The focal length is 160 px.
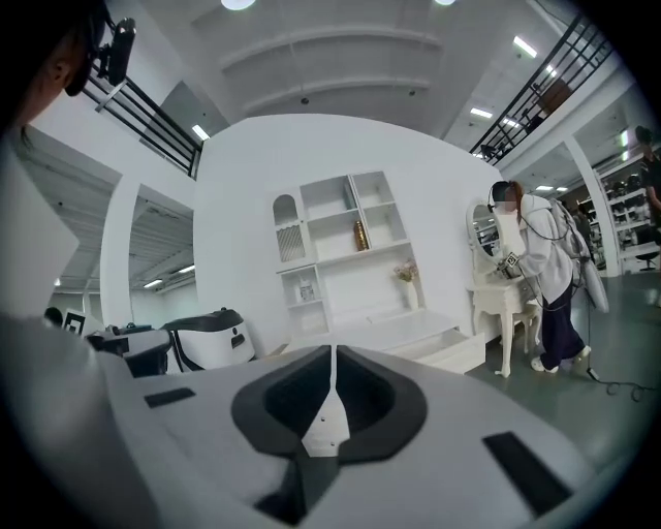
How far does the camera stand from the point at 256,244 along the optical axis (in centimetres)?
137.6

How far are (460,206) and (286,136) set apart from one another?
2126 millimetres

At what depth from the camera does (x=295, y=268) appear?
1.070 metres

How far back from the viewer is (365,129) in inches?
58.29

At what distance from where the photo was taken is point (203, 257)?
142.4 centimetres

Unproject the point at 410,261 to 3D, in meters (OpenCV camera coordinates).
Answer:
(0.570, -0.036, 1.079)

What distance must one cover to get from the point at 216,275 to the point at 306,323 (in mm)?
1057

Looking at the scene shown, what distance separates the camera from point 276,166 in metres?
1.466

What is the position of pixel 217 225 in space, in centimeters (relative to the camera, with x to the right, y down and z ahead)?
(-126.2, -44.7, 144.3)

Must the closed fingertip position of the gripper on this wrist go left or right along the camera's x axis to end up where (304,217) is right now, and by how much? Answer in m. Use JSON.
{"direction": "left", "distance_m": 0.206}

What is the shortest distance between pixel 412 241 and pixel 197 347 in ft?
5.224

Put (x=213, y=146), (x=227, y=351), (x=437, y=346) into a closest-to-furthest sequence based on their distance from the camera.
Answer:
(x=437, y=346) < (x=227, y=351) < (x=213, y=146)

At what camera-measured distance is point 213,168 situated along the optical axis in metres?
1.561

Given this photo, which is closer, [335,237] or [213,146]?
[335,237]

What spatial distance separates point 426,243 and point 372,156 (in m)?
1.054

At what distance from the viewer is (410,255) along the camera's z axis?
43.09 inches

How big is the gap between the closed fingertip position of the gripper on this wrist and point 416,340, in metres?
0.738

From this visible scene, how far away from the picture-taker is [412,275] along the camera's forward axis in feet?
3.389

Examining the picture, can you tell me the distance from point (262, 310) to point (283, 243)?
663mm

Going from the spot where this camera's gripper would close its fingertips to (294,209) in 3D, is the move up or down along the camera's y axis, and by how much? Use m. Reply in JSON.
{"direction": "up", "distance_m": 0.495}

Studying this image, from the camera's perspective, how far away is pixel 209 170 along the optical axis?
5.136 ft

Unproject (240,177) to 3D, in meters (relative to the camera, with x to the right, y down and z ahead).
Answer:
(-1.068, -1.029, 1.490)

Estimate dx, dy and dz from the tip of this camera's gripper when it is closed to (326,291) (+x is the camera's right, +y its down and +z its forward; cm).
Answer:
(-4.6, 15.8, 118.6)

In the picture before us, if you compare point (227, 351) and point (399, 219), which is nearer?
point (227, 351)

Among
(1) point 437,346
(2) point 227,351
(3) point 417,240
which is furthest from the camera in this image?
(3) point 417,240

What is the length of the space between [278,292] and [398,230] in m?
1.136
